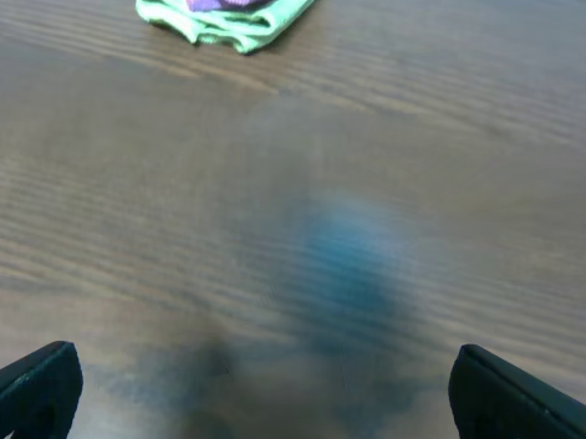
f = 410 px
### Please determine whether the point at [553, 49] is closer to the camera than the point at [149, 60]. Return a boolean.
false

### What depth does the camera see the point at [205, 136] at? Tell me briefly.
Estimated at 27.8 centimeters.

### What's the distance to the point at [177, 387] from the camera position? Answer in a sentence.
It's 19.2 centimeters away.

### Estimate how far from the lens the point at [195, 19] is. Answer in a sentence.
It's 30.6 centimeters away.

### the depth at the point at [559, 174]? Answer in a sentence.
That's 30.5 centimeters.

